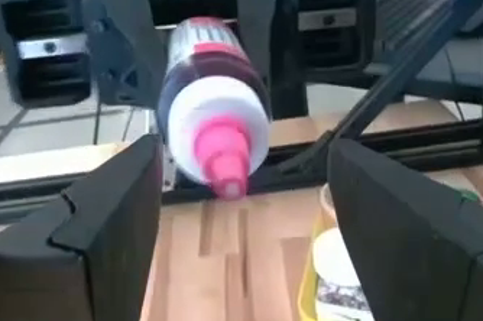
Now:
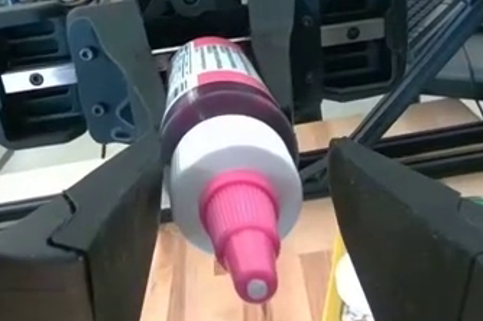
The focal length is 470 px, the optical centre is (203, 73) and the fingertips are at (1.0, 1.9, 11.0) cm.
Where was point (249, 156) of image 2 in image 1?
[232, 105]
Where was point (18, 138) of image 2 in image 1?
[32, 97]
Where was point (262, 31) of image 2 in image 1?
[248, 14]
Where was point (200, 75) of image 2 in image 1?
[195, 46]
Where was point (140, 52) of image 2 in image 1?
[145, 27]
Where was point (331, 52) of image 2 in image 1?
[309, 37]
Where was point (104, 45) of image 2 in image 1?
[114, 19]
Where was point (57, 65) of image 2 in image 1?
[69, 36]
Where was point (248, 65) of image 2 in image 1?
[234, 41]
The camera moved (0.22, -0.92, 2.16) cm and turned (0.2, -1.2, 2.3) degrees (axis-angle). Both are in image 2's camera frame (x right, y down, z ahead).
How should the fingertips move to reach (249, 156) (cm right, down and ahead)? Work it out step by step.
Same point in image 1: (232, 105)
Lens distortion: small
With the camera's turn undone = (232, 105) rotated by (-0.2, 1.2, -2.3) degrees = (243, 105)
Shift in y = 105 - 156 = -51 px
Pixels from centre = 105 - 73 = 32 px
Depth = (focal length * move down - pixels from centre * move ahead) / shift = (470 * (-0.92) - 32 * 2.16) / (-51) = (-432.4 - 69.12) / (-51) = -501.52 / (-51) = 9.8 cm
Right of the camera = (x - centre x) * depth / focal length = (249 - 203) * 9.8 / 470 = 1.0 cm
Down from the camera = (y - centre y) * depth / focal length = (156 - 73) * 9.8 / 470 = 1.7 cm
Offset = (right, down, depth) - fingertips = (1.0, 1.7, 9.8) - (1.0, 1.9, 11.0) = (0.0, -0.2, -1.2) cm
Would the fingertips close on that exact spot? yes
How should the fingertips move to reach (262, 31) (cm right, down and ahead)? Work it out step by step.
Same point in image 1: (248, 14)
Lens distortion: small
With the camera's turn undone = (248, 14) rotated by (-0.2, 1.2, -2.3) degrees = (256, 14)
Shift in y = 14 - 31 = -17 px
Pixels from centre = 14 - 73 = -59 px
Depth = (focal length * move down - pixels from centre * move ahead) / shift = (470 * (-0.92) - (-59) * 2.16) / (-17) = (-432.4 - (-127.44)) / (-17) = -304.96 / (-17) = 17.9 cm
Right of the camera = (x - centre x) * depth / focal length = (262 - 203) * 17.9 / 470 = 2.2 cm
Down from the camera = (y - centre y) * depth / focal length = (31 - 73) * 17.9 / 470 = -1.6 cm
Offset = (right, down, depth) - fingertips = (2.2, -1.6, 17.9) - (1.0, 1.9, 11.0) = (1.2, -3.5, 6.9) cm
Would the fingertips close on that exact spot? no
